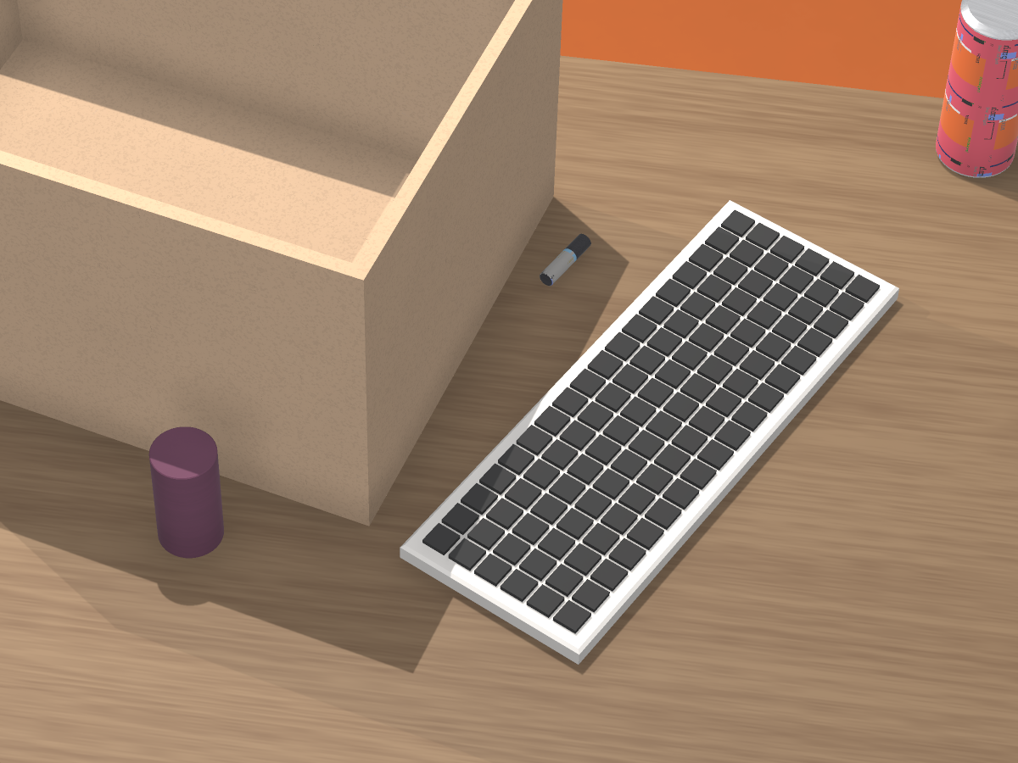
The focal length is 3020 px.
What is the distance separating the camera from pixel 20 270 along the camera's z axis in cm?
177.1

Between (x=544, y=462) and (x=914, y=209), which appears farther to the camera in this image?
(x=914, y=209)

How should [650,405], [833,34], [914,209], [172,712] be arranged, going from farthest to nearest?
[833,34] > [914,209] > [650,405] > [172,712]

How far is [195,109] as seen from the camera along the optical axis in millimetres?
2044

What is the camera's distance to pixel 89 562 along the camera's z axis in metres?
1.798

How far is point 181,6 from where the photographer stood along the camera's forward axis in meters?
1.996

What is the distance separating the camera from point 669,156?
79.87 inches

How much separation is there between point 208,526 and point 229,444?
5.7cm

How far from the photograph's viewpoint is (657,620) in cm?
177.9

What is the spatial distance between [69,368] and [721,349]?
40.5 cm

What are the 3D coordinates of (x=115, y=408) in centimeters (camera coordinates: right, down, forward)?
(-23.9, 1.6, 183.5)

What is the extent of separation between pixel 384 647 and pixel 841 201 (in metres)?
0.469

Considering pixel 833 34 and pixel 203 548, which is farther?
pixel 833 34

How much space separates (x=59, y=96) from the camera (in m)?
2.049

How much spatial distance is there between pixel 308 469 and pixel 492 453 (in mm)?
117

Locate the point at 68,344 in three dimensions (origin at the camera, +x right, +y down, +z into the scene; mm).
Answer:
(-263, -22, 1806)

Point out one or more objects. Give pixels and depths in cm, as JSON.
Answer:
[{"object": "keyboard", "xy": [649, 431], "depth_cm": 185.5}, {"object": "battery", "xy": [565, 259], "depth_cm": 195.2}]

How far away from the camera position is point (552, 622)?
1760 millimetres
